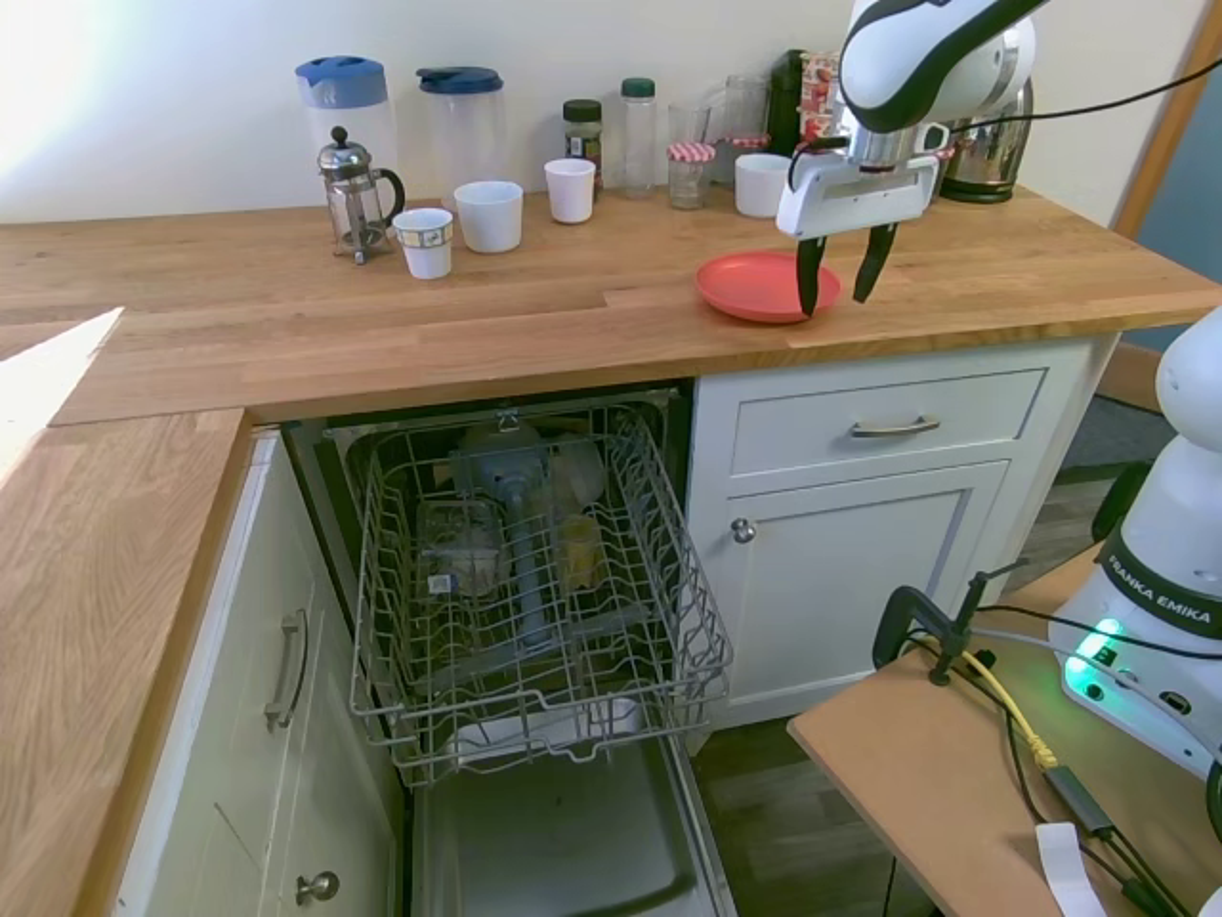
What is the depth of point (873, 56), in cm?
58.8
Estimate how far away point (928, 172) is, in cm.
80.4
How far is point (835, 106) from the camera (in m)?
0.741
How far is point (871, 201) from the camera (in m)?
0.788
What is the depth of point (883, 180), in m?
0.784
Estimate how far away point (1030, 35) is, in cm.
61.8
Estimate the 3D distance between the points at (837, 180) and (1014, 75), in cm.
17.3
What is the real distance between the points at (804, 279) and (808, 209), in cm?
9.7
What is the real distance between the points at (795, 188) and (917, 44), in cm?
19.2
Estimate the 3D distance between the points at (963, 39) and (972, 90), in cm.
8.3
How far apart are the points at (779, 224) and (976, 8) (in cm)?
27.1
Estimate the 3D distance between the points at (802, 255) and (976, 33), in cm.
29.8
